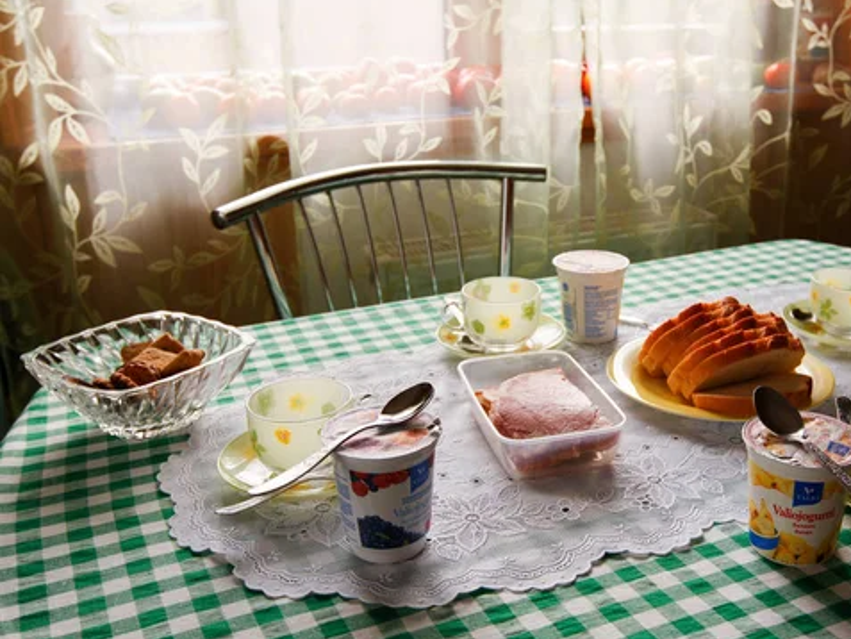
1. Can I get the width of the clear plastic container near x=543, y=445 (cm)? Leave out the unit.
10.0
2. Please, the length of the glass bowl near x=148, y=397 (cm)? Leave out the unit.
16.8
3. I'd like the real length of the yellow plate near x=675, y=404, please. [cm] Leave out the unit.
19.3
